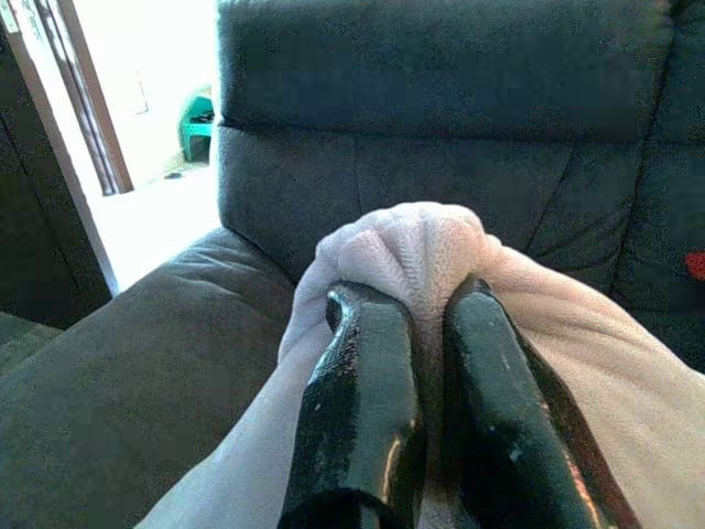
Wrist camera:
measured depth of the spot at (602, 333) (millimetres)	111
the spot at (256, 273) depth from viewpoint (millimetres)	696
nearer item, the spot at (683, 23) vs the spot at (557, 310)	spot at (557, 310)
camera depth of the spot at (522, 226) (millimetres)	634
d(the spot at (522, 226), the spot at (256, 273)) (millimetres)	403
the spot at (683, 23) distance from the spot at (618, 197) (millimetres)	217
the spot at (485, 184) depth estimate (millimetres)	632
